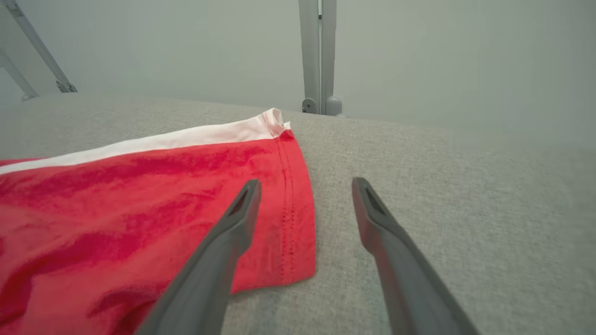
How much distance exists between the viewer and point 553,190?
0.546ft

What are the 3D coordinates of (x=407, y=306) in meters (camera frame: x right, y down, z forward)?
(0.028, 0.036, 0.058)

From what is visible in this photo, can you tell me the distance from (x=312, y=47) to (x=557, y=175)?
0.456 m

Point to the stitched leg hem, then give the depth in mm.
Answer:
(293,192), 154 mm

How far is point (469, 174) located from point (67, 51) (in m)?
1.174

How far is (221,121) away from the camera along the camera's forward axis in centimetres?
27.1

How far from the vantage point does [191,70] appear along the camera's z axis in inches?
25.28

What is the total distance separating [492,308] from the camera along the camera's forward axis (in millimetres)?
110

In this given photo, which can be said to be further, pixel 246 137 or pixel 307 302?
pixel 246 137

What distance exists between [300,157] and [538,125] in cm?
55.8

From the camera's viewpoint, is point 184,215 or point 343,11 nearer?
point 184,215

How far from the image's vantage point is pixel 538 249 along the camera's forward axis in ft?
0.433

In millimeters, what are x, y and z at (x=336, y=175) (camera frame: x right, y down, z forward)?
(31, 7, 188)

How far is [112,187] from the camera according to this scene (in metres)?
0.168

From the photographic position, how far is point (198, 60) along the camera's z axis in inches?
24.05

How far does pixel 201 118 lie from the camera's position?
279 millimetres

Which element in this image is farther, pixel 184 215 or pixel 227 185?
pixel 227 185

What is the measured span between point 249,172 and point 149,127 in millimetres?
169
